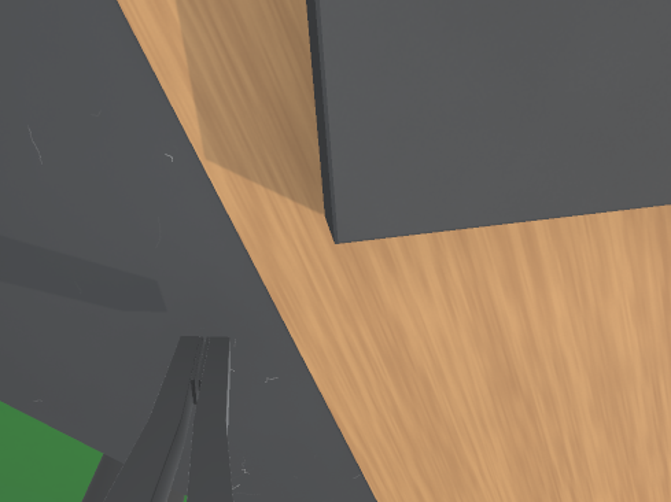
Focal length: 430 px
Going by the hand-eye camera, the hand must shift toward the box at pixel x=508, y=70 up.
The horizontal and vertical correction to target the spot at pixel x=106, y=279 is 3 cm left and 1 cm up.
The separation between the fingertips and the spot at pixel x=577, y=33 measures 12 cm.
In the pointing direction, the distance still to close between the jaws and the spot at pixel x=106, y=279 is 2 cm.
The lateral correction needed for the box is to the right.
